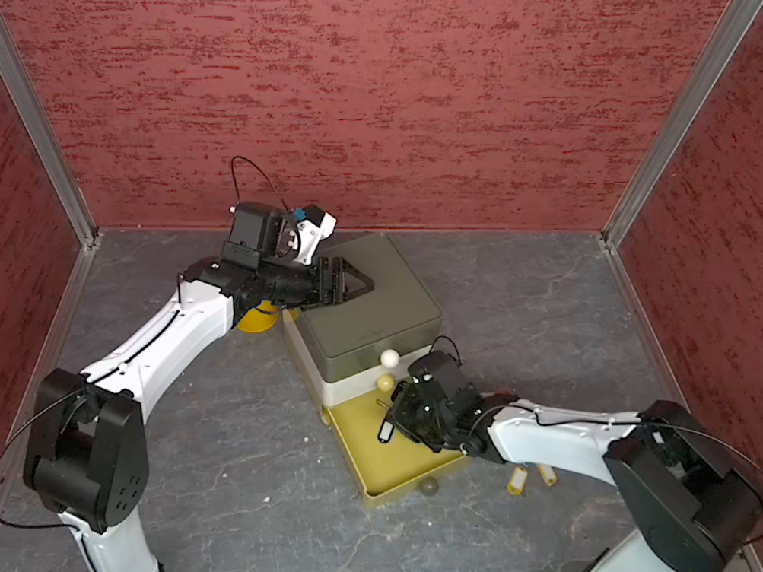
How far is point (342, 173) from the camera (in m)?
1.149
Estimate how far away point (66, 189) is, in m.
1.144
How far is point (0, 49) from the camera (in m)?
0.921
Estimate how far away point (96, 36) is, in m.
0.923
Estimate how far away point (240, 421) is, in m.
0.950
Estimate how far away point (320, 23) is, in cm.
90.4
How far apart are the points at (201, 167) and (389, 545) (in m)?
0.789
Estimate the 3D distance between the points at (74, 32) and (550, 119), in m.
0.861
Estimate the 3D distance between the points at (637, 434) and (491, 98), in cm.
68.9
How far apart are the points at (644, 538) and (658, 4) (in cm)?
81.8
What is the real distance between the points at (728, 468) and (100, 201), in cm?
117.0
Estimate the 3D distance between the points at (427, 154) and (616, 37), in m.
0.371
